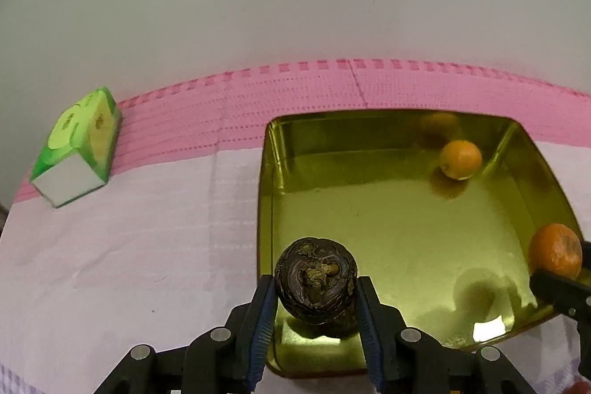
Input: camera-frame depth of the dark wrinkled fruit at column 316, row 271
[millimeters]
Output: 111 mm
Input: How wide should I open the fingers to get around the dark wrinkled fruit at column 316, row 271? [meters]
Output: 0.034 m
